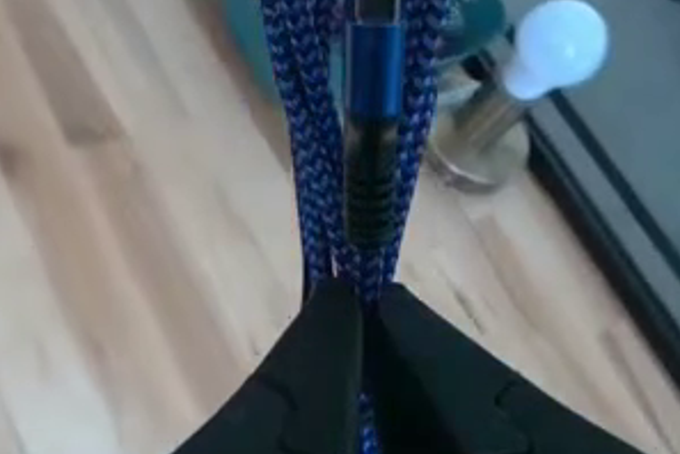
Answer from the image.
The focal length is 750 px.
Relative to the white bulb, is the camera's pointing error a rightward one?

no

To fix the centring error on the white bulb, should the camera be rotated left or right?

right

